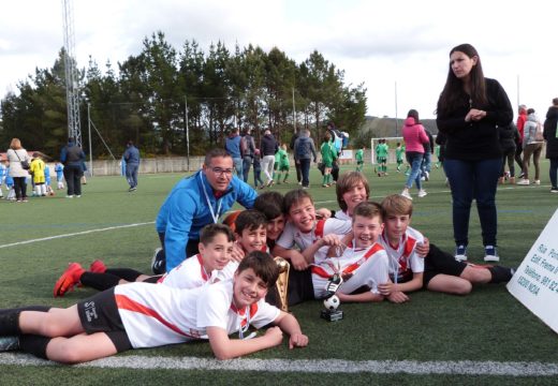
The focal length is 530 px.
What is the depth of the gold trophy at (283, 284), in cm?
348.7
